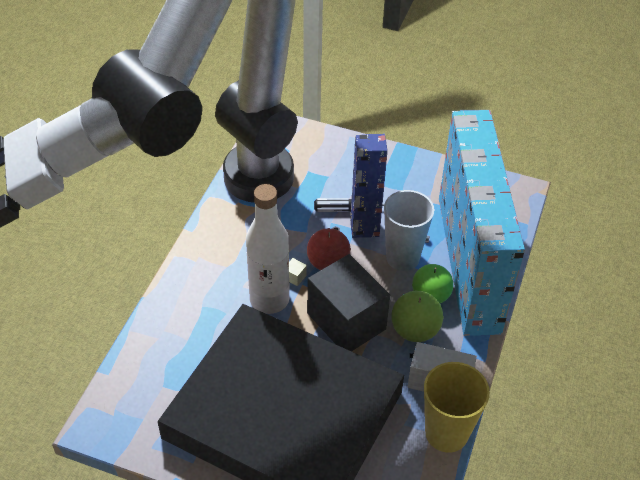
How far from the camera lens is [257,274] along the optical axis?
1.394 m

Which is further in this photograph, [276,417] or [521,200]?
[521,200]

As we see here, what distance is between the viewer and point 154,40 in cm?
113.3

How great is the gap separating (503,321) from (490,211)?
17.8cm

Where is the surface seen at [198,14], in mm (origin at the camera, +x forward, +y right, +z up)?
(1138, -140, 261)

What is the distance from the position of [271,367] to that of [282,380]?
1.02 inches

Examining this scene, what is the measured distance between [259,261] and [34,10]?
7.822 ft

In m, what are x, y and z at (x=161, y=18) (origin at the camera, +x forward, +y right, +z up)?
(1.143, -0.184, 0.257)

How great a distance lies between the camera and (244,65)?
4.752ft

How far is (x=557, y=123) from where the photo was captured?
10.111 feet

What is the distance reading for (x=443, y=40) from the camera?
334.2cm

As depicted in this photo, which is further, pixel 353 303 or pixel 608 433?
pixel 608 433

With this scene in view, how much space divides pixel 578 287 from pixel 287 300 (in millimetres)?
1410

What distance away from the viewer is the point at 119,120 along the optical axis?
1.122 meters

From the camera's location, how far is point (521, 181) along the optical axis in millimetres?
1645

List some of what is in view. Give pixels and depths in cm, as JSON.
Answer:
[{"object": "bottle", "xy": [267, 254], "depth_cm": 135.5}, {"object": "screwdriver", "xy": [333, 205], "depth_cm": 157.9}]

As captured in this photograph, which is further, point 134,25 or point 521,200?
point 134,25

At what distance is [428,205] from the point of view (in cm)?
146.1
